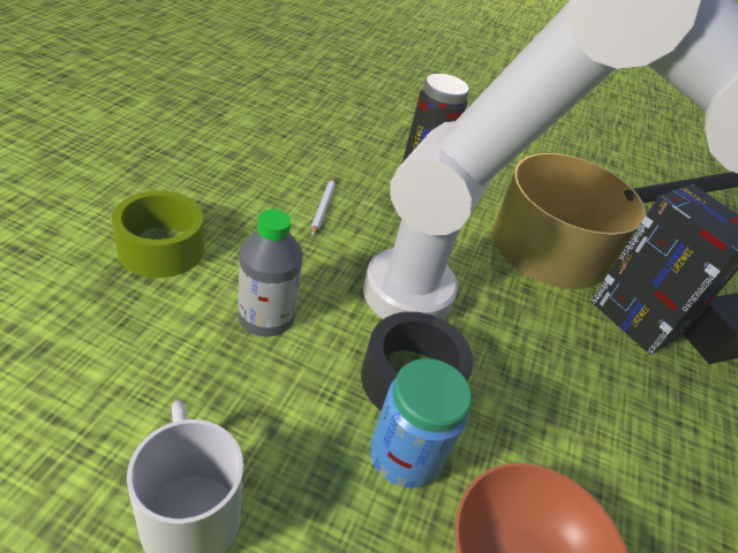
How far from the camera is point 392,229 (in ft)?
2.51

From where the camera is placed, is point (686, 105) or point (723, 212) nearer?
point (723, 212)

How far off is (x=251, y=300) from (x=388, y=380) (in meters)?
0.15

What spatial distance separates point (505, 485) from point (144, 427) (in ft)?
1.04

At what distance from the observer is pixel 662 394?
0.64 meters

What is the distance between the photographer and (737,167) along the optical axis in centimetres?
40.8

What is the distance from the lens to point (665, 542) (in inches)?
20.27

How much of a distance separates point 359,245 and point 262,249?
214 millimetres

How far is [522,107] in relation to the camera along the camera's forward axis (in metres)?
0.46

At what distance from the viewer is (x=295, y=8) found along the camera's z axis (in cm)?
125.2

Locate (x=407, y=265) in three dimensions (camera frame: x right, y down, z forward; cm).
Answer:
(4.1, -1.2, 60.9)

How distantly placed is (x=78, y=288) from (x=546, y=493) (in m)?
0.50

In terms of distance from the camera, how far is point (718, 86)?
0.40 meters

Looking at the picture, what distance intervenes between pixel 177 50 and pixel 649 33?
33.77 inches

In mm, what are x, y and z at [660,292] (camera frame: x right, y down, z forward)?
(325, 17, 646)

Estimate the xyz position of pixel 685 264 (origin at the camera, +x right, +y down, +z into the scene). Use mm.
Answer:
(335, -13, 613)

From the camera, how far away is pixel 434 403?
0.45m

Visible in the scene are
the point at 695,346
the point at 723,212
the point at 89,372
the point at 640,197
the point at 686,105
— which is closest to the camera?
the point at 89,372

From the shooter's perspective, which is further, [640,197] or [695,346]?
[640,197]

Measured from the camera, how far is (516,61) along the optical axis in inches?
18.13

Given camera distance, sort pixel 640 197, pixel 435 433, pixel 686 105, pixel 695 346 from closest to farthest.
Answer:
pixel 435 433 < pixel 695 346 < pixel 640 197 < pixel 686 105

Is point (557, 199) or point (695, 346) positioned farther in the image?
point (557, 199)

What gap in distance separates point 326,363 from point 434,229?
17.4 centimetres
